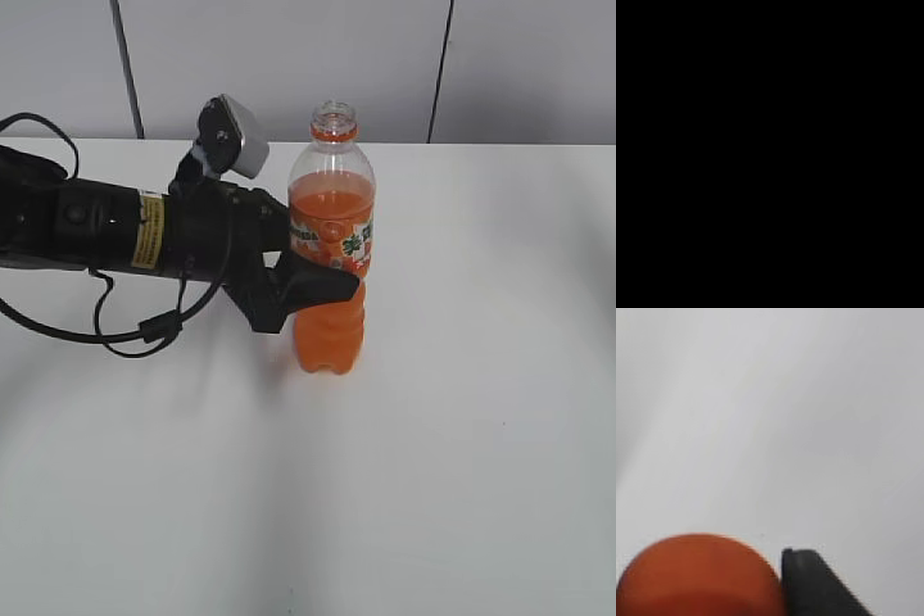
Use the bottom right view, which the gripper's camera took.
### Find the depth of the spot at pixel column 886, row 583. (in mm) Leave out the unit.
439

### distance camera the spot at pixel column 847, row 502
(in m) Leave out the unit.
0.45

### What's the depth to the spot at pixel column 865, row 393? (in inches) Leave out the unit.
18

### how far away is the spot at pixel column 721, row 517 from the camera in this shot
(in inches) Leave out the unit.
17

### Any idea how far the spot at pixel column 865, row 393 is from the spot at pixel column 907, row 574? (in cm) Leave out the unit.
12

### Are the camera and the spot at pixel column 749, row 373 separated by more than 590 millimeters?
No.

